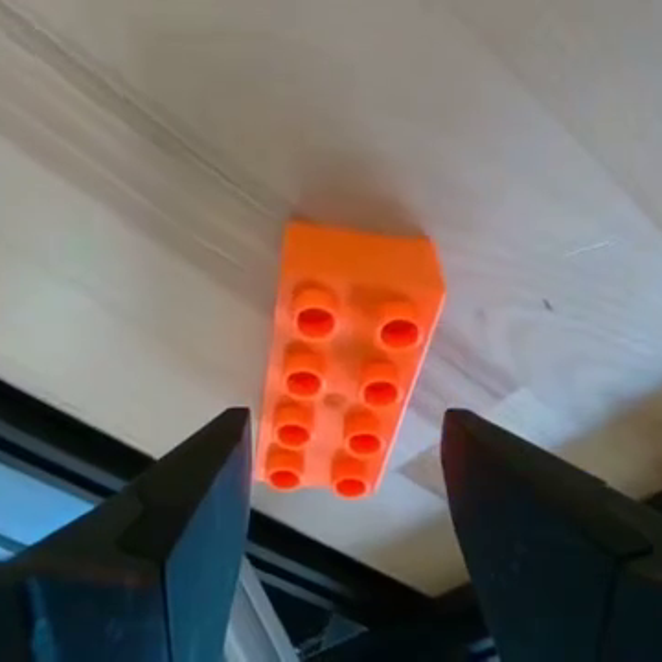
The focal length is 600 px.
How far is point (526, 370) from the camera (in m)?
0.162
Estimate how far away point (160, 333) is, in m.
0.158
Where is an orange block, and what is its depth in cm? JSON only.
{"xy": [359, 300], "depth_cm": 12.6}
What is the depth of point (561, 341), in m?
0.156
